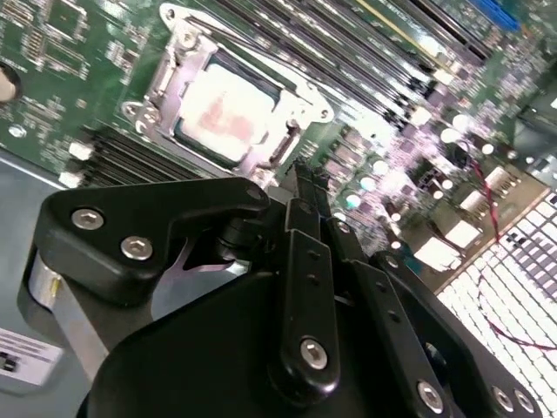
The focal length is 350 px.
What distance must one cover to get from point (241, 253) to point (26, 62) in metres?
0.169

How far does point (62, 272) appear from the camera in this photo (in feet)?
0.227

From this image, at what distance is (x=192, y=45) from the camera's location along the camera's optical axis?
6.81 inches

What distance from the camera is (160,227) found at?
0.079 meters

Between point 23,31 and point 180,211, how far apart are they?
0.540 feet

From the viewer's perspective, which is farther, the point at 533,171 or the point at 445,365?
the point at 533,171

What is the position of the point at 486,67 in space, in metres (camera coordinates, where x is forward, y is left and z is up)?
(0.183, -0.112, 0.075)

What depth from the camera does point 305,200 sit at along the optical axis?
124mm

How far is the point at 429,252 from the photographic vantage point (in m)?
0.207

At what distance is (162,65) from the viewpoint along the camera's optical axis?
17.8 centimetres

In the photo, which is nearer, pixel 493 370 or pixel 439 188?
pixel 493 370

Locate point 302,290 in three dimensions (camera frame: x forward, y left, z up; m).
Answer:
(0.077, -0.006, -0.018)

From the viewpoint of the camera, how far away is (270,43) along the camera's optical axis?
0.176 metres

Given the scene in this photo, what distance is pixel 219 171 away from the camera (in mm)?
210

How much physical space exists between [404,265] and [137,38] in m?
0.167

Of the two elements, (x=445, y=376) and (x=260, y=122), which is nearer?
(x=445, y=376)

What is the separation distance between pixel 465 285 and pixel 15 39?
28.0cm

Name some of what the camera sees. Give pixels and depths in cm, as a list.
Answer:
- cpu cover (166, 78): 18.1 cm
